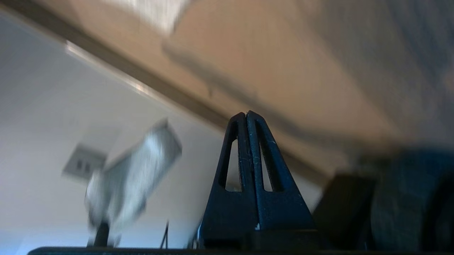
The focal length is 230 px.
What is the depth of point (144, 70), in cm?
69.1
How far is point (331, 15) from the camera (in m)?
0.16
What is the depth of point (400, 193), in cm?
24.6
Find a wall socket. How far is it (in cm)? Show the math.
Position in the image: (87, 159)
Opposite edges: (79, 177), (90, 149)
Size in the image = √((90 − 79)² + (177 − 149)²) = 30 px
Physical size ≈ 8.9 cm
Depth = focal length × physical size / size in the image = 230 × 8.9 / 30 = 68.2 cm
